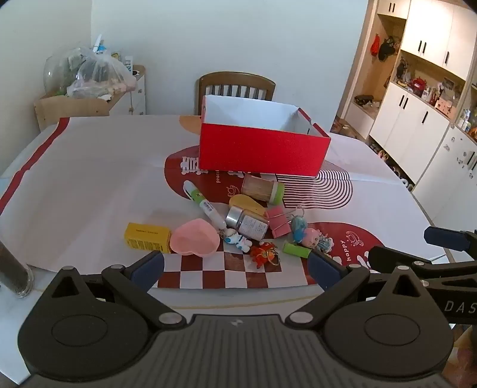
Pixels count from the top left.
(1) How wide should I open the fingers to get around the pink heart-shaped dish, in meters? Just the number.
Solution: 0.070
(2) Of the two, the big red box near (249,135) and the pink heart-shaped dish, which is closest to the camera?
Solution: pink heart-shaped dish
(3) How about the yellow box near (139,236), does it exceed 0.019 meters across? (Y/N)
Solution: Y
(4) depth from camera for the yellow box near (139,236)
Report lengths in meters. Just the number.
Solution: 0.307
